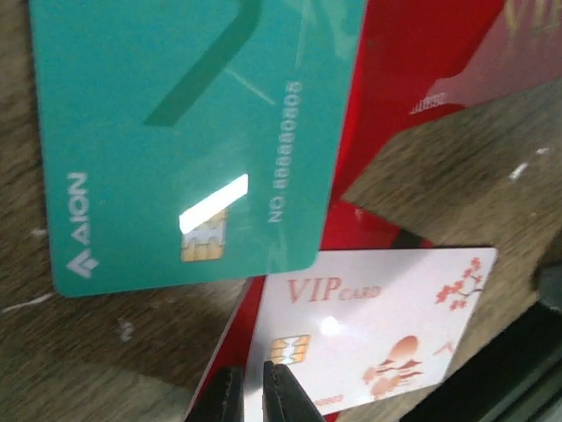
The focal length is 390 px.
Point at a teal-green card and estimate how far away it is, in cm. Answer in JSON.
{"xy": [192, 115], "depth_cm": 6.6}
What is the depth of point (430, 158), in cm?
9.8
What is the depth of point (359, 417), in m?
0.13
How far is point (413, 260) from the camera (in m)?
0.11
